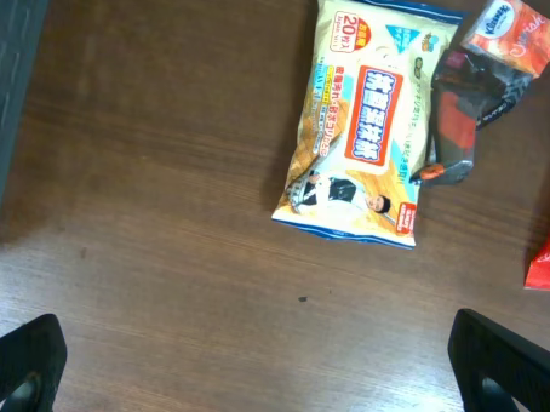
Operator: Tell me if the yellow pack is up or down from the small orange packet in this photo.
Robot: down
Operator: Compared with 14 centimeters, is the small orange packet wider? Write 1 for yes and 0 for no.
Robot: 0
Operator: Pretend the robot grabs the small orange packet and brings it to the yellow pack. Does the gripper carry it left or right in the frame?
Robot: left
